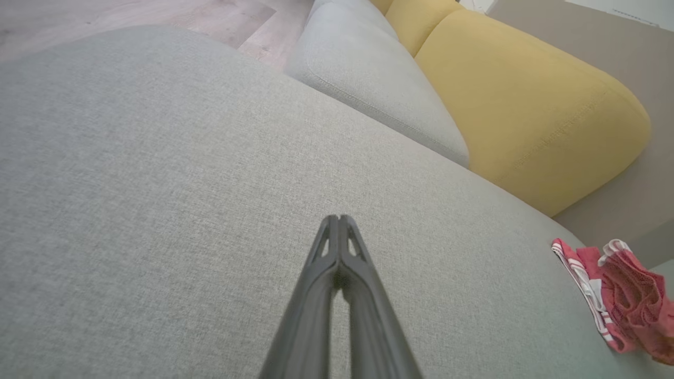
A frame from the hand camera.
The distance from the camera to the garment at x=621, y=294 comes out to 35.5 cm.
The distance from the camera to the point at x=89, y=92 comes out to 21.1 cm.
The distance from the camera to the point at x=340, y=343 comes out to 17.6 cm.
The distance from the camera to the point at x=180, y=51 comes out to 31.5 cm.
The distance from the camera to the point at x=141, y=15 comes out to 102.9 cm.
The distance from the camera to the point at x=147, y=305 comes out to 14.1 cm.
Of the point at x=57, y=25 and the point at x=564, y=33, the more remote from the camera is the point at x=564, y=33.
